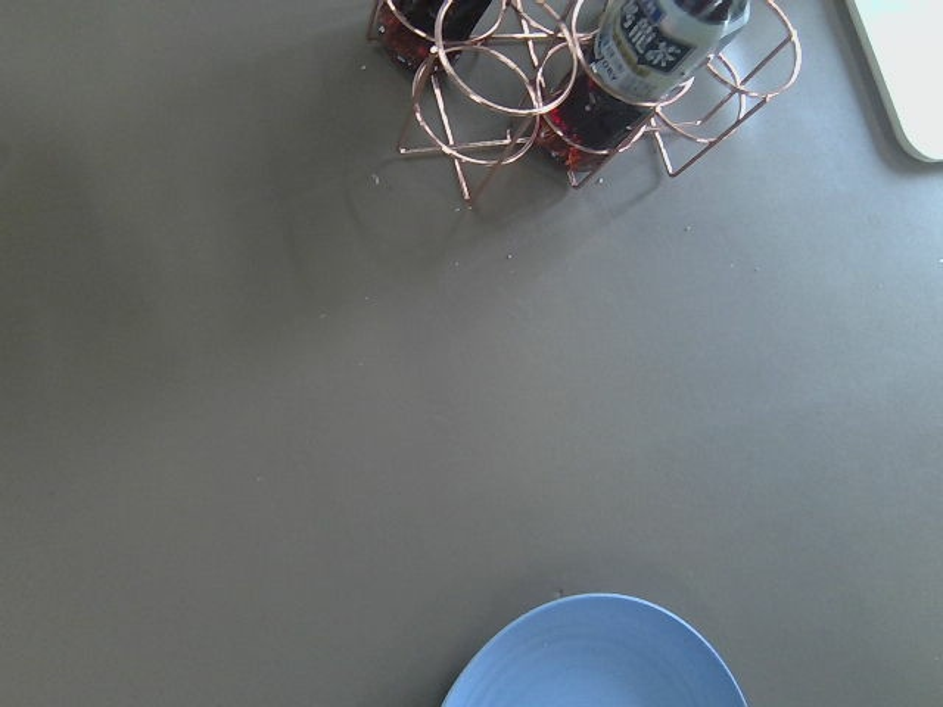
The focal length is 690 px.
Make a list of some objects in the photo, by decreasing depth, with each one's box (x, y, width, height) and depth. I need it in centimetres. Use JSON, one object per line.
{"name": "white tray", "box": [847, 0, 96, 162], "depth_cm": 66.8}
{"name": "copper wire rack", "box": [367, 0, 435, 206], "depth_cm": 53.8}
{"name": "glass sauce bottle", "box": [376, 0, 116, 71], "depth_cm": 48.1}
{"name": "blue plate", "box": [444, 594, 303, 113], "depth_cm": 43.3}
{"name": "glass sauce bottle", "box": [538, 0, 211, 171], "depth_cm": 41.2}

